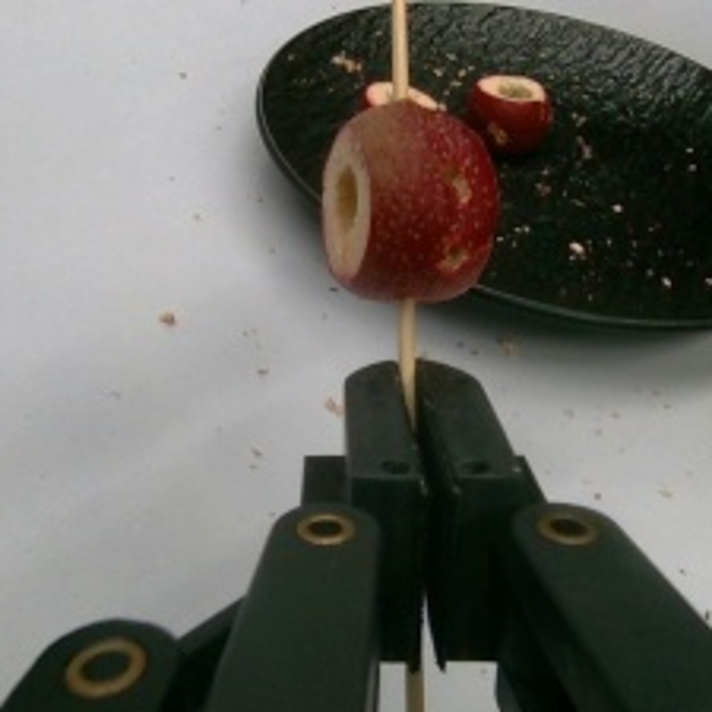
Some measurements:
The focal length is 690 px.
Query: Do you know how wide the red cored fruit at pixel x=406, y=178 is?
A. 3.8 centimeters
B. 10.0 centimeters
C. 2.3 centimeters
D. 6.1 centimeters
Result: C.
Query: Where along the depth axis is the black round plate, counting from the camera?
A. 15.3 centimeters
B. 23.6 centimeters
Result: B.
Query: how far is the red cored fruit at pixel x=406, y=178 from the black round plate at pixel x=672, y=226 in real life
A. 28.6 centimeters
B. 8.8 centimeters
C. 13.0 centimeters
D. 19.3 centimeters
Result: D.
